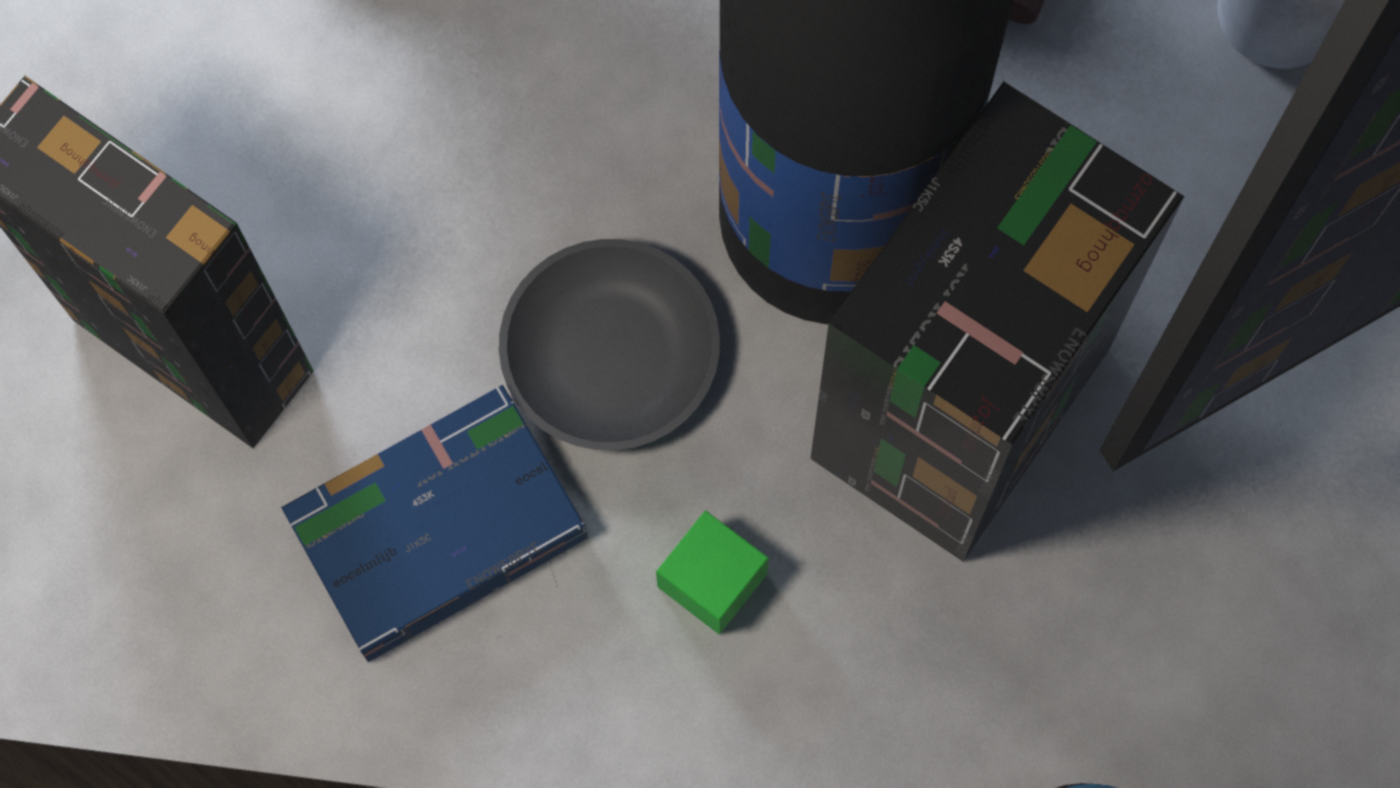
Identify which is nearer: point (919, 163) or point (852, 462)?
point (919, 163)

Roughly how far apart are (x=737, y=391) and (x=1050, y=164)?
7.61 inches

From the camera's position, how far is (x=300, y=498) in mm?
938

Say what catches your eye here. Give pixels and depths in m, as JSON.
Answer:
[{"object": "bowl", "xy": [609, 344], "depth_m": 0.972}]

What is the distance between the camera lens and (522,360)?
0.964 m

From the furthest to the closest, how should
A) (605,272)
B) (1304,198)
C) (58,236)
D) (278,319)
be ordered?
(605,272)
(278,319)
(58,236)
(1304,198)

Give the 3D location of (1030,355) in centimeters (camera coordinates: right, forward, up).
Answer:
(10.0, 80.0, 1.2)

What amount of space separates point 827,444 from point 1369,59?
0.428 meters

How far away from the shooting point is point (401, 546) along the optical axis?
0.933 m

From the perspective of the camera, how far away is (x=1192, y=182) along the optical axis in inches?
39.04

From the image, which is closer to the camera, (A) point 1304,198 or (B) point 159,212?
(A) point 1304,198

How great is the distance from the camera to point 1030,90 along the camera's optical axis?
1.002m

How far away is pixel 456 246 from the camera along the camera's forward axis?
0.987m

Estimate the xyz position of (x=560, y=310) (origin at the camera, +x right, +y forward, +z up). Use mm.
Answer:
(-51, 975, 31)

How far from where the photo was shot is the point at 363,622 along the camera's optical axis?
926 millimetres

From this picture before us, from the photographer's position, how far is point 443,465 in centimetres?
94.1

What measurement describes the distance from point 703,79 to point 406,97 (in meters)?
0.113

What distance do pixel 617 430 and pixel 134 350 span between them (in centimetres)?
17.4
